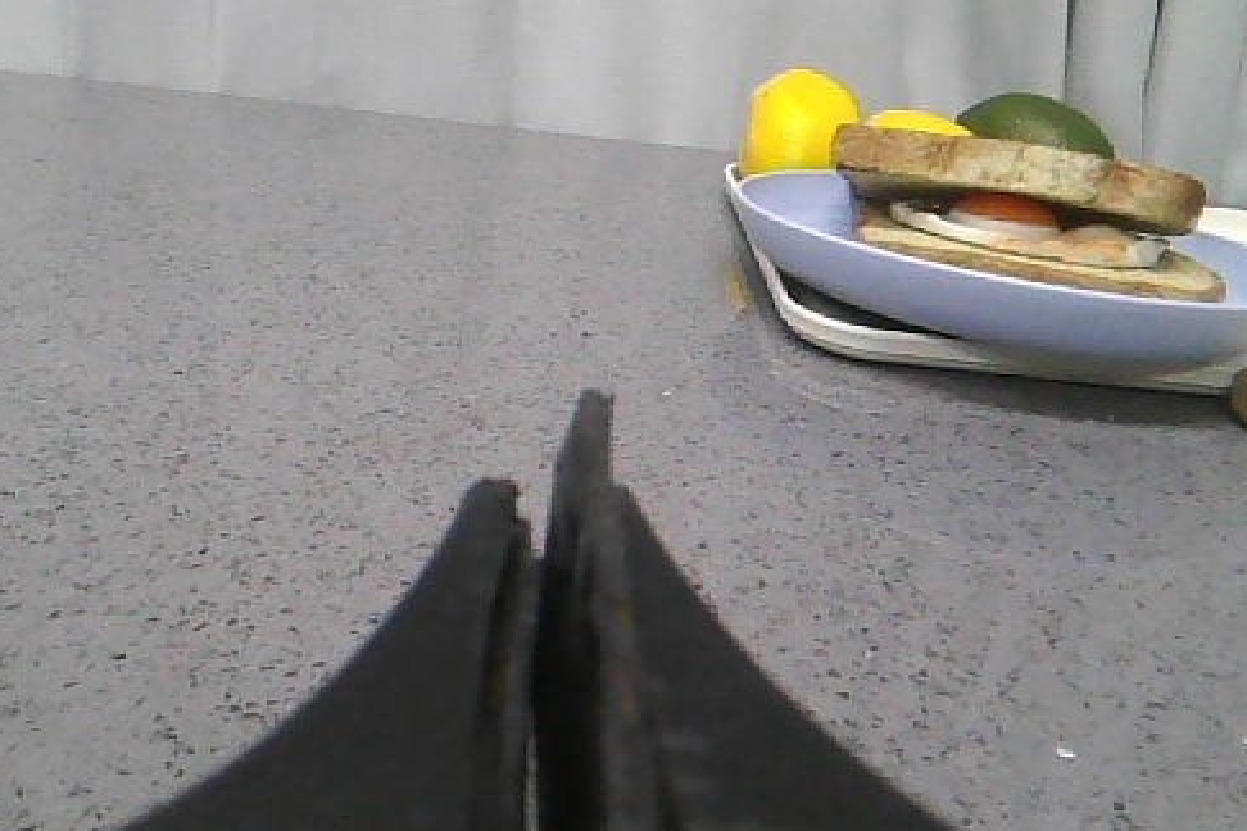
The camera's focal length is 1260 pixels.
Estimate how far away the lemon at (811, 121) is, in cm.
63.0
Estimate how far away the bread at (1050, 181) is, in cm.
47.0
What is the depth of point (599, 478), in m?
0.119
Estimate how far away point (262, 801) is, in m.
0.066
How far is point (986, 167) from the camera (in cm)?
49.0
